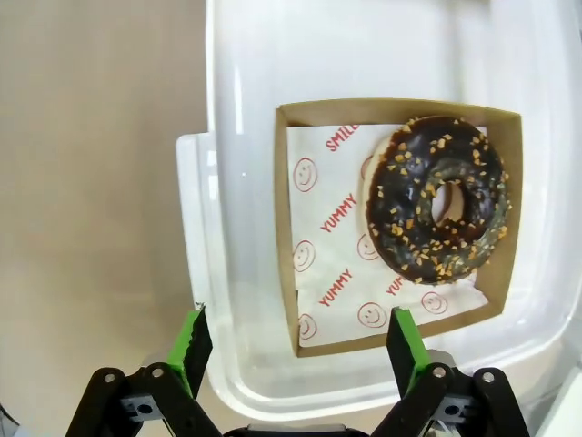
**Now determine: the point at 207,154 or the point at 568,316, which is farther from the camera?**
the point at 568,316

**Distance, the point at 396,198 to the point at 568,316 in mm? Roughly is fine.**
244 mm

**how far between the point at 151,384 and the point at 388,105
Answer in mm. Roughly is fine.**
156 mm

